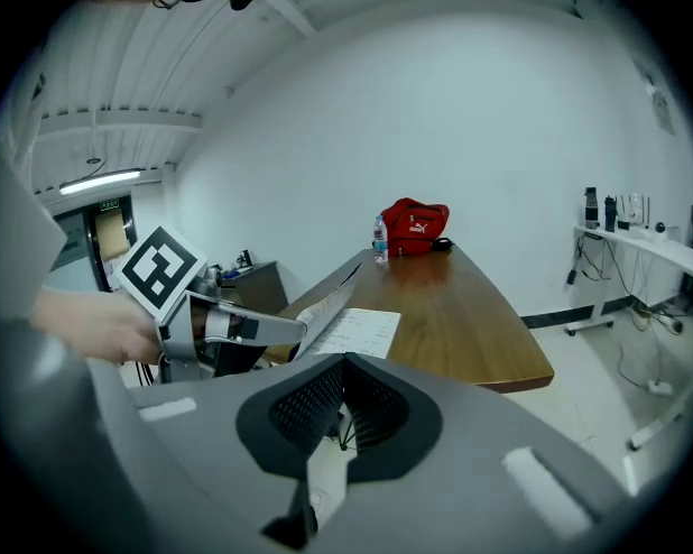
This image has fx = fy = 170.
- Pixel <357, 227> — depth?
- Close to 115.4cm.
- how about pixel <421, 188>, is it farther than 120cm from the camera
Write 1 for yes and 0 for no.
- 0
- Find the depth of pixel <380, 328>.
- 32.8cm.
- How long would a straight line from pixel <380, 328> to pixel <380, 165> be?
- ~102.5cm
- Estimate how far from the lens pixel <359, 306> is.
- Maybe 43.4cm.
- Does pixel <380, 165> appear closer to the camera than pixel <257, 150> in this picture? Write 1 for yes and 0 for no.
- 1
- Pixel <357, 227> to pixel <421, 188>, how far?
- Best guess: 48.6cm.
- Please tell me the depth of pixel <459, 284> as seen from the camera.
- 42.1cm.
